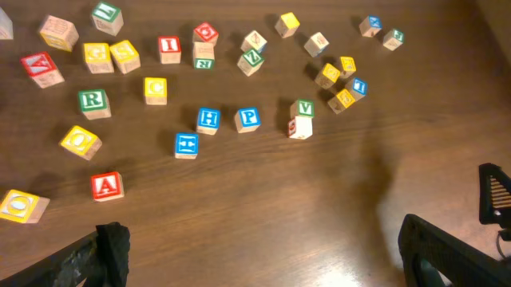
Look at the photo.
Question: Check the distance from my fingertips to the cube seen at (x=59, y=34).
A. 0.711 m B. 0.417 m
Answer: B.

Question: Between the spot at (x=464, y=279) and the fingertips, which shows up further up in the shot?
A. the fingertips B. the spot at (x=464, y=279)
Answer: A.

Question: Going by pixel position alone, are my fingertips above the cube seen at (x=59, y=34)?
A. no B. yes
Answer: A.

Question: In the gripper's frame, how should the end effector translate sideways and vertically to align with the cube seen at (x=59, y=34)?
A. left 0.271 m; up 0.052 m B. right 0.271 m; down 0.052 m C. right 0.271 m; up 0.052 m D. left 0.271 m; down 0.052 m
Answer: A.

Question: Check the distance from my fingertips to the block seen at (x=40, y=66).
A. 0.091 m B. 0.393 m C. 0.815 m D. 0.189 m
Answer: B.

